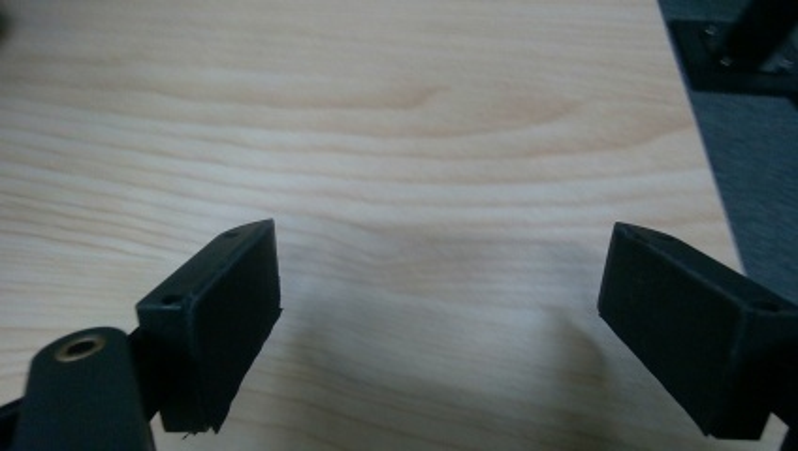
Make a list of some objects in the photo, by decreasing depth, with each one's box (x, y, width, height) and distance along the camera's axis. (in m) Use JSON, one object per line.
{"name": "black metal bracket", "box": [668, 0, 130, 98], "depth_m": 1.028}
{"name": "black metal bracket", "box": [598, 224, 200, 216], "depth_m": 0.073}

